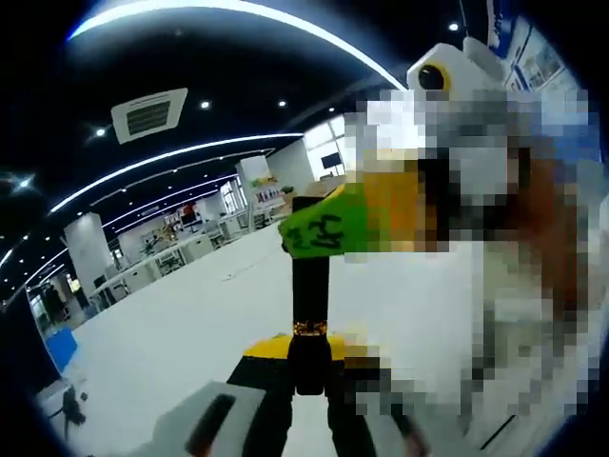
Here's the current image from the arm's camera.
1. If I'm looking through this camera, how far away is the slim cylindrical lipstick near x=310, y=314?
about 0.087 m
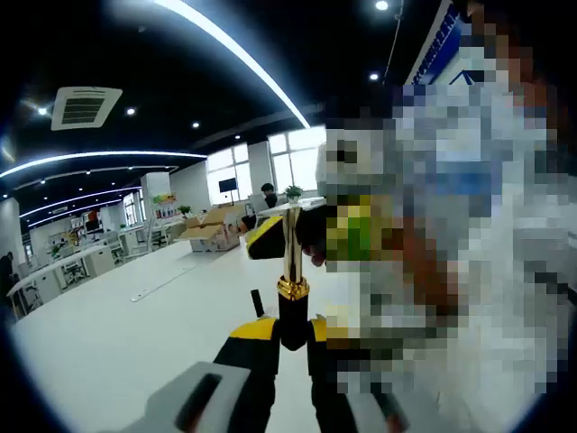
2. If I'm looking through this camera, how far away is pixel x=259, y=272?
about 0.551 m
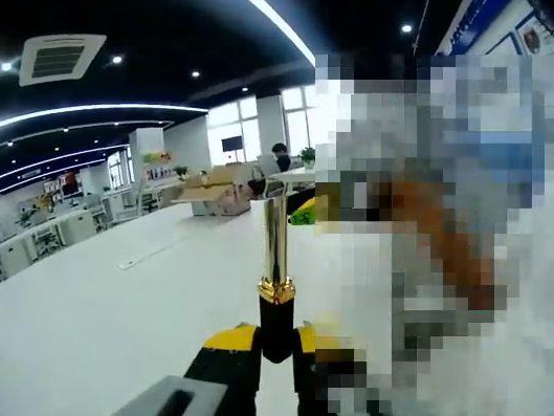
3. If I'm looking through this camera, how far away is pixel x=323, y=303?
about 0.298 m
